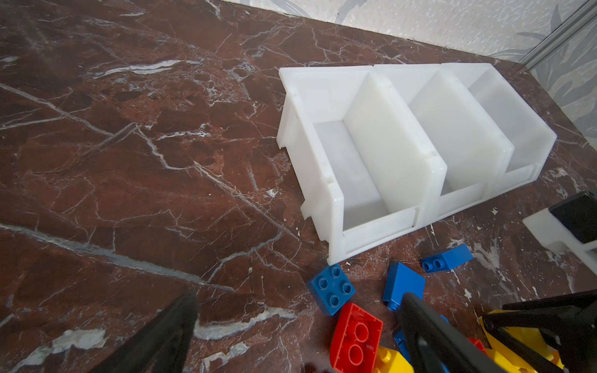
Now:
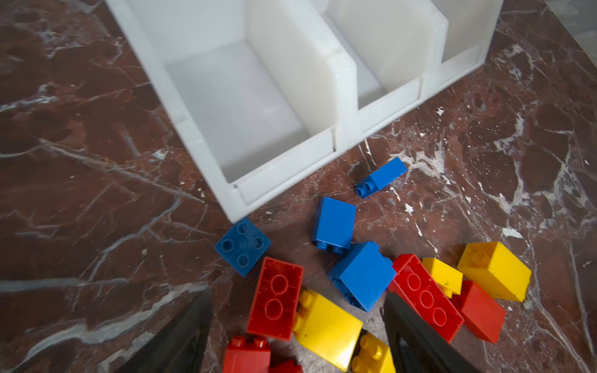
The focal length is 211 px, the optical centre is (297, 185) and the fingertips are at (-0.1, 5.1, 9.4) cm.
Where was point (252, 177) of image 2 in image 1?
[354, 231]
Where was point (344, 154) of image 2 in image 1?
[416, 230]
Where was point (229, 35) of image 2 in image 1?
[334, 116]
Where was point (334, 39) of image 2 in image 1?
[430, 144]
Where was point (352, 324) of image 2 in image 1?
out of view
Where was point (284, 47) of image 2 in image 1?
[384, 137]
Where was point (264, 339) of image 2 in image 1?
out of view
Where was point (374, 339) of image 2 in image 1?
out of view
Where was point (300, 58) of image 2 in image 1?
[398, 150]
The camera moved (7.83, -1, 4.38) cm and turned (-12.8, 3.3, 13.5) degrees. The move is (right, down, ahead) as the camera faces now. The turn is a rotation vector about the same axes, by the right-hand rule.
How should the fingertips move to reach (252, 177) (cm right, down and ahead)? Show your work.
In image 1: (354, 231)
Lens distortion: small
Without the rotation = (354, 231) rotated by (12.8, -3.3, -13.5) degrees = (344, 171)
Parallax in x = 344 − 252 = 92 px
Pixels from centre = 344 − 297 = 47 px
Depth = (focal length × move right − pixels from centre × move ahead) / parallax = (211 × 7.83 − 47 × 4.38) / 92 = (1652.13 − 205.86) / 92 = 1446.27 / 92 = 15.7 cm
Right of the camera = (x − centre x) × depth / focal length = (252 − 297) × 15.7 / 211 = -3.3 cm
Down from the camera = (y − centre y) × depth / focal length = (177 − 185) × 15.7 / 211 = -0.6 cm
Offset = (right, down, depth) − fingertips = (-3.3, -0.6, 15.7) − (-0.1, 5.1, 9.4) = (-3.2, -5.7, 6.3) cm
Between the fingers? no
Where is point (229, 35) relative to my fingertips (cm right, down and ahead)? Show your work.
In image 1: (334, 116)
Lens distortion: small
Without the rotation = (334, 116) rotated by (12.8, -3.3, -13.5) degrees = (300, 53)
Parallax in x = 300 − 229 = 71 px
Pixels from centre = 300 − 297 = 3 px
Depth = (focal length × move right − pixels from centre × move ahead) / parallax = (211 × 7.83 − 3 × 4.38) / 71 = (1652.13 − 13.14) / 71 = 1638.99 / 71 = 23.1 cm
Right of the camera ≈ -7.5 cm
Down from the camera ≈ -15.4 cm
Offset = (right, down, depth) − fingertips = (-7.5, -15.4, 23.1) − (-0.1, 5.1, 9.4) = (-7.4, -20.5, 13.7) cm
Between the fingers? no
